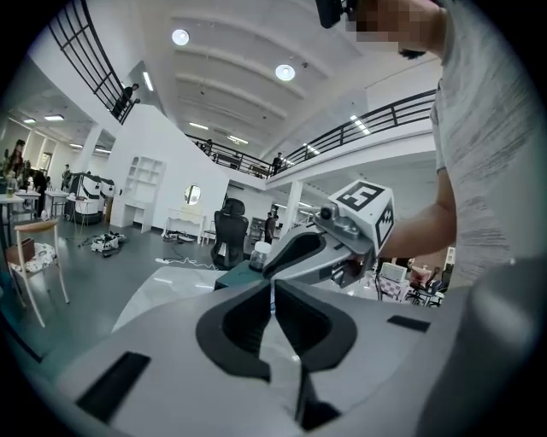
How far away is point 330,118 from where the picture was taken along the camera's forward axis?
13.706 ft

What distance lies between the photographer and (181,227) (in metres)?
3.096

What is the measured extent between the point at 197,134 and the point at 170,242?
7.281m

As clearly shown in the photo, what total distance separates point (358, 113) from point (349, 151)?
11.459 ft

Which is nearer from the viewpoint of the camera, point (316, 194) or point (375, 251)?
point (375, 251)

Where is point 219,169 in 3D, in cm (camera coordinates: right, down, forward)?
(-160.0, -143.1, 354.1)

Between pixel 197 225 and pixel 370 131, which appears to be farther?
pixel 197 225

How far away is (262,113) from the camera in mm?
5162

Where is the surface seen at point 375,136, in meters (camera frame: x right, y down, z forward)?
(1.714, -1.353, 1.615)

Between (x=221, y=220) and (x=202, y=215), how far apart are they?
2104mm

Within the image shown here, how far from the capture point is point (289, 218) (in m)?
3.566

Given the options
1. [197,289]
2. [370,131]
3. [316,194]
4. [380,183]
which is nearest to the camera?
[197,289]

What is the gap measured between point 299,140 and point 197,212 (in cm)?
579.1

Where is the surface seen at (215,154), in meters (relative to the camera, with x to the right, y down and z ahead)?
(-2.461, -2.695, 4.966)

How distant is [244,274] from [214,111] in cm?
801.2

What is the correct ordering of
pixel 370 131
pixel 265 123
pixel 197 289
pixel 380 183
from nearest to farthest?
pixel 197 289, pixel 370 131, pixel 380 183, pixel 265 123

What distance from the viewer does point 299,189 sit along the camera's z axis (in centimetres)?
362.6

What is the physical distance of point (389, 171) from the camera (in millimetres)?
2086

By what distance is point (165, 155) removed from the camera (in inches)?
106.14

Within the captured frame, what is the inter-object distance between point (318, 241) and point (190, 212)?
12.363ft

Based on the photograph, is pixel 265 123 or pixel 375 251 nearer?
pixel 375 251

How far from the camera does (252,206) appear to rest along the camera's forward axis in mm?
6264

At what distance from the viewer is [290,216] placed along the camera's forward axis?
355.7cm
